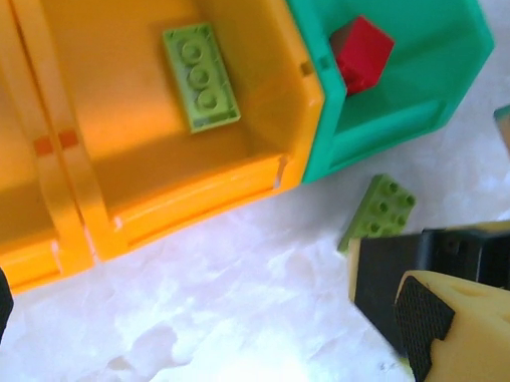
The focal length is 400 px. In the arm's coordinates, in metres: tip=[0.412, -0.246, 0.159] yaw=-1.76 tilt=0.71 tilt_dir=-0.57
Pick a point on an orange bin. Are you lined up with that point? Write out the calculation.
Orange bin: at (185, 206)
Going straight down, the gripper lands at: (133, 254)
Error right in the image ≈ 0.024 m
Error up in the image ≈ 0.024 m
Image right, in the arm's axes = (cos(yaw), sin(yaw)) = (cos(-1.76), sin(-1.76)) = (-0.188, -0.982)
Image up, in the arm's axes = (-sin(yaw), cos(yaw)) = (0.982, -0.188)
Move = error right × image right + error up × image up = 0.024 × (-0.188, -0.982) + 0.024 × (0.982, -0.188) = (0.019, -0.028) m
Goal = tip + move = (0.412, -0.246) + (0.019, -0.028) = (0.431, -0.274) m
Length of the move = √(0.019² + (-0.028)²) = 0.034 m
Lined up (within 0.02 m)? 0.034 ≥ 0.02, so no
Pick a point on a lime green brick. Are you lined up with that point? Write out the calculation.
Lime green brick: at (202, 78)
Going straight down, the gripper lands at: (133, 254)
Error right in the image ≈ 0.042 m
Error up in the image ≈ 0.105 m
Image right, in the arm's axes = (cos(yaw), sin(yaw)) = (cos(-1.76), sin(-1.76)) = (-0.188, -0.982)
Image up, in the arm's axes = (-sin(yaw), cos(yaw)) = (0.982, -0.188)
Move = error right × image right + error up × image up = 0.042 × (-0.188, -0.982) + 0.105 × (0.982, -0.188) = (0.095, -0.061) m
Goal = tip + move = (0.412, -0.246) + (0.095, -0.061) = (0.507, -0.307) m
Length of the move = √(0.095² + (-0.061)²) = 0.113 m
Lined up (within 0.02 m)? 0.113 ≥ 0.02, so no
